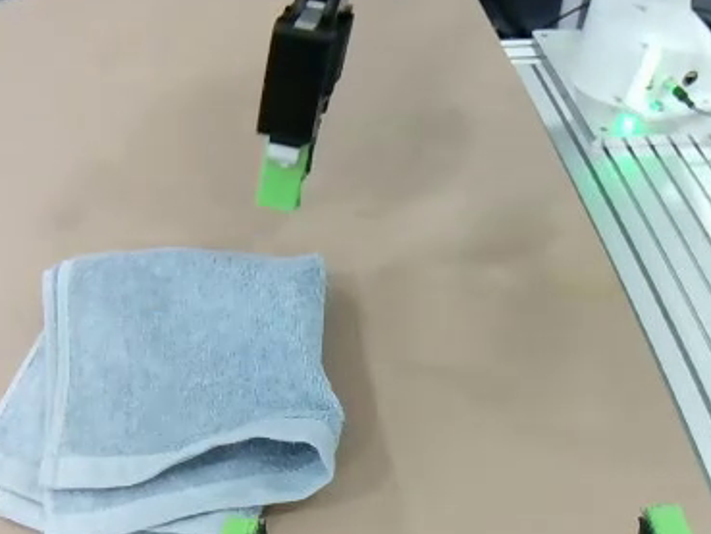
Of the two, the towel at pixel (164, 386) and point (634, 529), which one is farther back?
the towel at pixel (164, 386)
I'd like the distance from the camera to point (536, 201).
~48.5 cm
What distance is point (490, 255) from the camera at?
~45.2 cm
